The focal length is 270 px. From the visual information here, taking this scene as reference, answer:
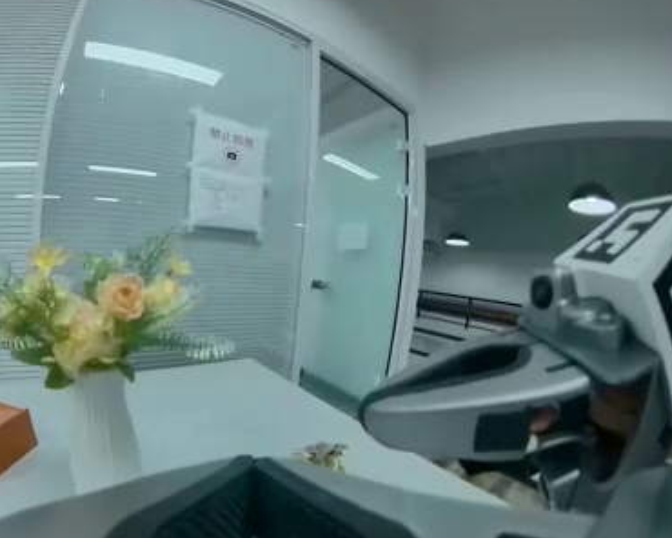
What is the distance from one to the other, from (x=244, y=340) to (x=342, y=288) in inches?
53.23

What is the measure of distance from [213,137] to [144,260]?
1006 mm

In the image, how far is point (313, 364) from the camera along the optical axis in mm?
2514

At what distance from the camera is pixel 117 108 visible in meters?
0.730

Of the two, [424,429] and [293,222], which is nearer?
[424,429]

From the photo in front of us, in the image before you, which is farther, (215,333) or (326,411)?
(215,333)

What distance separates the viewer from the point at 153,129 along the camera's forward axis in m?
0.832

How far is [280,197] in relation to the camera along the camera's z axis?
1.245 metres

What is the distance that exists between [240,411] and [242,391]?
116 millimetres

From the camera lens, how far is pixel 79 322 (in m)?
0.153

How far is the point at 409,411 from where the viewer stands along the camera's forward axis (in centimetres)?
11.6

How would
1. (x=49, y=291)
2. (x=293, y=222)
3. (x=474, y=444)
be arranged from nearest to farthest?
(x=474, y=444) < (x=49, y=291) < (x=293, y=222)

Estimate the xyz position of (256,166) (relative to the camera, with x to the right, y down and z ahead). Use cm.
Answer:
(-32.1, -45.5, 114.9)

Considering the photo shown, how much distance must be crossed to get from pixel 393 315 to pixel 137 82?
1988mm

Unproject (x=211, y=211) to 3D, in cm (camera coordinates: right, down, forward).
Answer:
(-47.2, -24.0, 100.4)

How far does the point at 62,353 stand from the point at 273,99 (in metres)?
1.375

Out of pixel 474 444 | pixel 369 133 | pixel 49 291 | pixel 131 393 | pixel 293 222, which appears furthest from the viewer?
pixel 369 133

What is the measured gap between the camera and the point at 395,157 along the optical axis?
2.163 m

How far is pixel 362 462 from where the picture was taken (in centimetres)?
44.0

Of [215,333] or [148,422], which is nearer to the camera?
[148,422]

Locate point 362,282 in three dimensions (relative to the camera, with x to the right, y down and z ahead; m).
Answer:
(0.212, 0.106, 2.257)

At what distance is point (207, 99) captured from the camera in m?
0.980

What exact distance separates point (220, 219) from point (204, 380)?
64.3 cm
